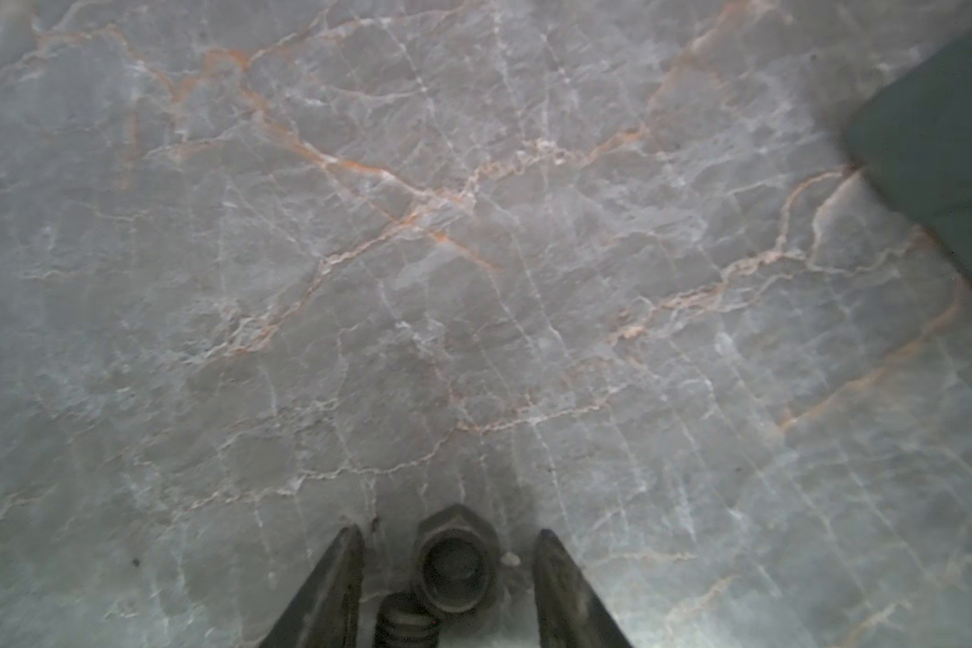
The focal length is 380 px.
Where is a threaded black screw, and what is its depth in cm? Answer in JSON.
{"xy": [405, 634], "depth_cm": 8.6}
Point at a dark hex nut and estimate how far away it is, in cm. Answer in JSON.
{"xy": [456, 567], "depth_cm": 9.4}
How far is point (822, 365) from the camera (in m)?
0.100
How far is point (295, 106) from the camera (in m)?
0.112
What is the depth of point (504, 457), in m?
0.101
